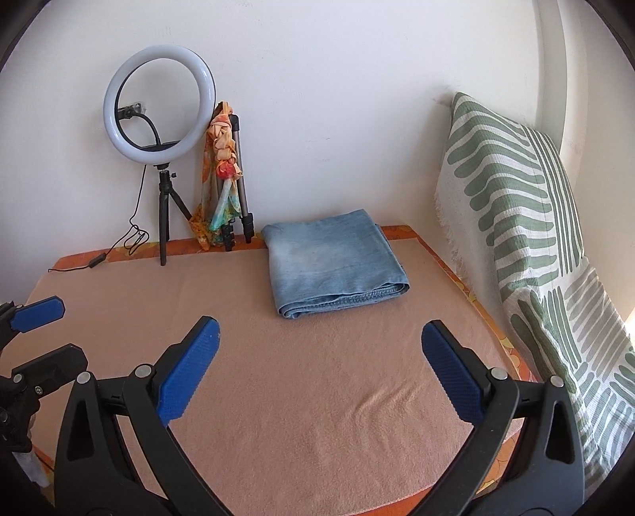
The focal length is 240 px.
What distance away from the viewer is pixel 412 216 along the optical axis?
0.672 meters

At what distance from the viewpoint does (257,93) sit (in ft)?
1.403

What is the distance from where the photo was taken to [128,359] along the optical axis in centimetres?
27.1

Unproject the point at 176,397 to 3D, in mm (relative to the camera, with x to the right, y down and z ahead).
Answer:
(-50, 52, 64)

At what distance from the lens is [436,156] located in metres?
0.577

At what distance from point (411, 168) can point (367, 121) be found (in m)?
0.176

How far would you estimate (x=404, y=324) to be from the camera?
0.380m

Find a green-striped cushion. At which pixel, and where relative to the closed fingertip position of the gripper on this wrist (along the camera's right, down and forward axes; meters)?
[516,206], offset (0.424, -0.132, 0.265)

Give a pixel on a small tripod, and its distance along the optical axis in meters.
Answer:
[164,205], 0.449 meters

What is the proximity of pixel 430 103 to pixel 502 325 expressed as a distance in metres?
0.554

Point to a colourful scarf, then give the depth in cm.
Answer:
(226, 171), 40.5 cm

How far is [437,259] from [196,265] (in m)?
0.556

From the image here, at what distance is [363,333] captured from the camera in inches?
14.32

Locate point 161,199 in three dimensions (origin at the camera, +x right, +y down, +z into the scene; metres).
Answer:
(-0.343, -0.112, 0.443)

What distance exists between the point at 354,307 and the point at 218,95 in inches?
19.88

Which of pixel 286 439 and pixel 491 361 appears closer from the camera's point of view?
pixel 286 439

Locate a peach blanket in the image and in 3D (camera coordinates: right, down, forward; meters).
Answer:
(318,397), at (-0.002, 0.186, 0.271)

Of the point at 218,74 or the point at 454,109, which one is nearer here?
the point at 218,74

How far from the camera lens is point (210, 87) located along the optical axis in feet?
1.096

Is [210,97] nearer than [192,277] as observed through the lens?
Yes

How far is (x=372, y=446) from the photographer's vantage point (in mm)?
212
